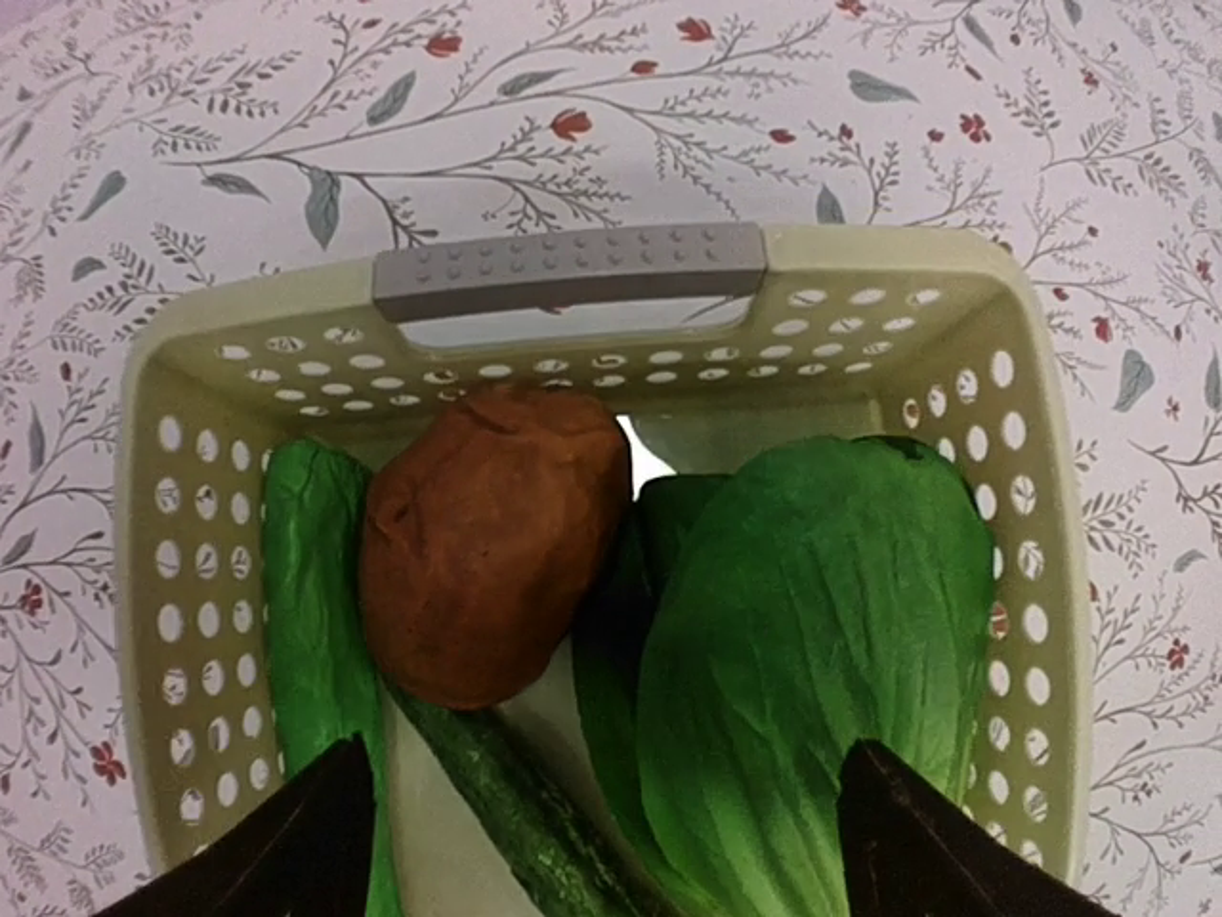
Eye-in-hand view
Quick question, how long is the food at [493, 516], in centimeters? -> 8.2 cm
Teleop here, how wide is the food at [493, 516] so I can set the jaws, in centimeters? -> 5.9 cm
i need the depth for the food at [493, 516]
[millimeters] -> 144 mm
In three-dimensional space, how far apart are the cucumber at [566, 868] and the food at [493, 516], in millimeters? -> 96 mm
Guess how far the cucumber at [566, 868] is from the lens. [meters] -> 0.147 m
